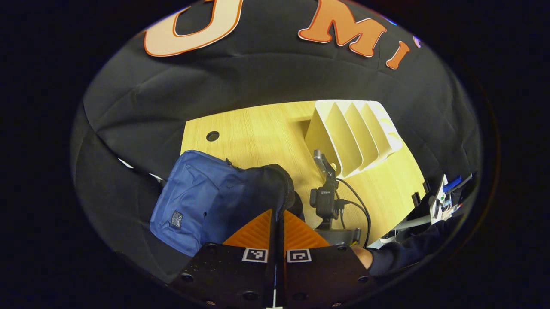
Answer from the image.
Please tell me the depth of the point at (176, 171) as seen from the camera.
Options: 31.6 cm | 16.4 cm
31.6 cm

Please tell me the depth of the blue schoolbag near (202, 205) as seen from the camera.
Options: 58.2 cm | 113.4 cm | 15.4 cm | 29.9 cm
29.9 cm

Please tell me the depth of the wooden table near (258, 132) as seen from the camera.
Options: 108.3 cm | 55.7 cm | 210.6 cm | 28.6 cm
55.7 cm

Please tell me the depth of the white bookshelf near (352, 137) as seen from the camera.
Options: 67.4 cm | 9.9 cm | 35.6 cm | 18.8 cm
35.6 cm

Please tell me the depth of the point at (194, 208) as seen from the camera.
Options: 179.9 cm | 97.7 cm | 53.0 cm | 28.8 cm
28.8 cm

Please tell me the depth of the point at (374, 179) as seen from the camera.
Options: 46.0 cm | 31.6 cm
46.0 cm

